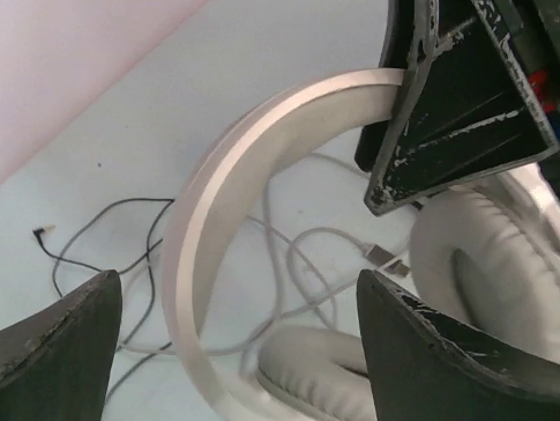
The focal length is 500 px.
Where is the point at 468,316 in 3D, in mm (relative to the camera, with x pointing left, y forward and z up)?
(-92, 248, -52)

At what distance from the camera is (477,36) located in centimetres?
17.7

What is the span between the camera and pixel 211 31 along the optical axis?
0.75m

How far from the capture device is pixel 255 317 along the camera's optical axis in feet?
1.72

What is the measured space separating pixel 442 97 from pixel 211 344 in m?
0.39

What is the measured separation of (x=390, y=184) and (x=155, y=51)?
2.072ft

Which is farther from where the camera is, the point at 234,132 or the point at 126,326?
the point at 126,326

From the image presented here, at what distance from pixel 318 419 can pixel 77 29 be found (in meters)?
0.63

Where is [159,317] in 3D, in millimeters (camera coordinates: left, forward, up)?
(134, 542, -119)

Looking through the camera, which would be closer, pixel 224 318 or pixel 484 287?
pixel 484 287

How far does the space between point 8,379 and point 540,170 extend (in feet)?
1.51

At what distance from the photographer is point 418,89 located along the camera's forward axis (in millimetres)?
193

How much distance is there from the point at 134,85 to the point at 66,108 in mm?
106

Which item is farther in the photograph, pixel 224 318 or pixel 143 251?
pixel 143 251

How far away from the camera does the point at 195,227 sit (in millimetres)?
188

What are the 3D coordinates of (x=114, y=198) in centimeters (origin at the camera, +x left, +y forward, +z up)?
(21.6, 63.4, 1.6)

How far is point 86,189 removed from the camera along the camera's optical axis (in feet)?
2.13

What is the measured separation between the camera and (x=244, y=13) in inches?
29.85

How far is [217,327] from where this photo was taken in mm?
525

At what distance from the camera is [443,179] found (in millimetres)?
217

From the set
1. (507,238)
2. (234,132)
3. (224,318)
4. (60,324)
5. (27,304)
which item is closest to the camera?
(60,324)

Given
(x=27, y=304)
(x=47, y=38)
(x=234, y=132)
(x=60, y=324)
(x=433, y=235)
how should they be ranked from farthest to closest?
(x=47, y=38)
(x=27, y=304)
(x=433, y=235)
(x=234, y=132)
(x=60, y=324)

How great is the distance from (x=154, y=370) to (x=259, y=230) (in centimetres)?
19.1
